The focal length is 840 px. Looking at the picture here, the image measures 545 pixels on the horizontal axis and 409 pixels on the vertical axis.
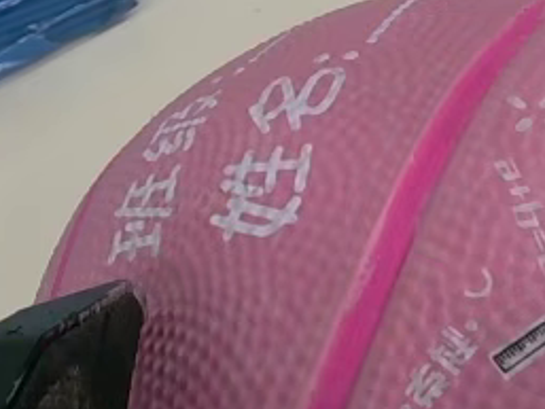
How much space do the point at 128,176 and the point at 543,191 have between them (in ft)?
0.199

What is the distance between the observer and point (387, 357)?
0.275 feet

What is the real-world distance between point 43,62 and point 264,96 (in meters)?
0.426

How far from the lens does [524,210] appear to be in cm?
8.9

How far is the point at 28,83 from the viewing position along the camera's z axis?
0.497 meters

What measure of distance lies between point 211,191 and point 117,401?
0.028m

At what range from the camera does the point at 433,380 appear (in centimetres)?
8.2

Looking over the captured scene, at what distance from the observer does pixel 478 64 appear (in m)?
0.102

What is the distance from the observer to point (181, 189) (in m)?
0.110

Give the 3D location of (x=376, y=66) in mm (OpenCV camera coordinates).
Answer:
(14, -18, 108)

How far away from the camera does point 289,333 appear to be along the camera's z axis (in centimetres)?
8.8

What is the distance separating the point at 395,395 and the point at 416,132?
0.100ft

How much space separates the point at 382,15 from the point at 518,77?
0.028 m

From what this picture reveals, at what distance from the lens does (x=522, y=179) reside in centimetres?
9.1

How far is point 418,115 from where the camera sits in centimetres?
9.7

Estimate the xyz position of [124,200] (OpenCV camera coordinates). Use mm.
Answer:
(-20, -1, 120)

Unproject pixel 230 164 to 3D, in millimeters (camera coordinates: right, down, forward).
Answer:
(-5, -5, 107)
